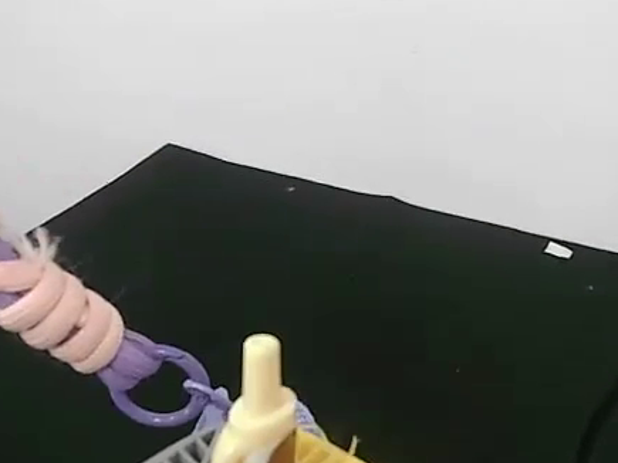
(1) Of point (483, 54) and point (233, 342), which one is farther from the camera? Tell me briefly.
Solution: point (483, 54)
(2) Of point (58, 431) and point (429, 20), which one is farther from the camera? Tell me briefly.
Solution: point (429, 20)
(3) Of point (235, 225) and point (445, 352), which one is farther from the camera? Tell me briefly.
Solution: point (235, 225)
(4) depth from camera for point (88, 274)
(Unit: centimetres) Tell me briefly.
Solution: The depth is 49.7 cm.
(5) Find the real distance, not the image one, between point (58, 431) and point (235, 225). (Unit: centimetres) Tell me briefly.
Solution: Around 22.6 cm, point to point.
